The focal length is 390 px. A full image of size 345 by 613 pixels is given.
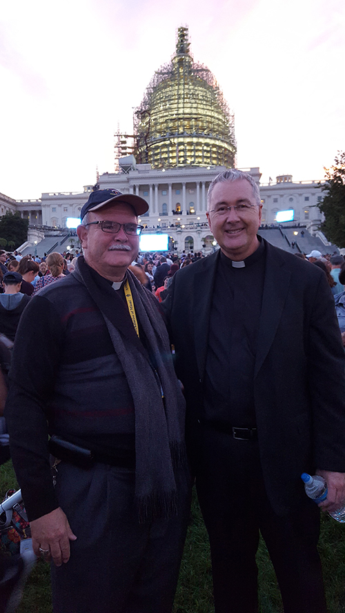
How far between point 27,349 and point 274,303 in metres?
1.37

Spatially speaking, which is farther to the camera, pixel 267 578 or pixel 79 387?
pixel 267 578

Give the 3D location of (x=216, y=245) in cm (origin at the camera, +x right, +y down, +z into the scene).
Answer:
(471, -653, 4181)

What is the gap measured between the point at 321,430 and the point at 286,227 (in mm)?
50282

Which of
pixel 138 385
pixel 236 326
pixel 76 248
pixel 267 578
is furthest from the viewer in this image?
pixel 76 248

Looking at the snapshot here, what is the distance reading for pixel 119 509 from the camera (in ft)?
6.40

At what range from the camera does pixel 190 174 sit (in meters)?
70.4

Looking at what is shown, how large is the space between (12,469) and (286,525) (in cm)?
378

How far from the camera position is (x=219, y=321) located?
8.04ft

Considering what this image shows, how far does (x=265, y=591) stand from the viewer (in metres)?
3.03

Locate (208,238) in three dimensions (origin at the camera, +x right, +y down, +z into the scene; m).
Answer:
(4.49, -8.54, 49.09)

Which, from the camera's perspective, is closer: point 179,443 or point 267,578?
point 179,443

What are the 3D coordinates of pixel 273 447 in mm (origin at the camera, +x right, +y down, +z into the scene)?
(574, 803, 2207)

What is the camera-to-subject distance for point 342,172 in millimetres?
23297

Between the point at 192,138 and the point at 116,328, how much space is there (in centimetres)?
8355

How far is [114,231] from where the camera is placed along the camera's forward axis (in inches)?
84.8

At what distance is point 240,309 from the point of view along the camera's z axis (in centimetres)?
241

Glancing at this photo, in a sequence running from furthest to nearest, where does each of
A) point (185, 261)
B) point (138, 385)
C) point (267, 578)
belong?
point (185, 261) → point (267, 578) → point (138, 385)

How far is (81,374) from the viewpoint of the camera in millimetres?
1954

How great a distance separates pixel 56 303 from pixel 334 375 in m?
1.59

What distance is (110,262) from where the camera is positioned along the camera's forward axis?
7.00 ft

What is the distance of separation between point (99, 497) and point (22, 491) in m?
0.37

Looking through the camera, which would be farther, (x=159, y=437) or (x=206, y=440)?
(x=206, y=440)
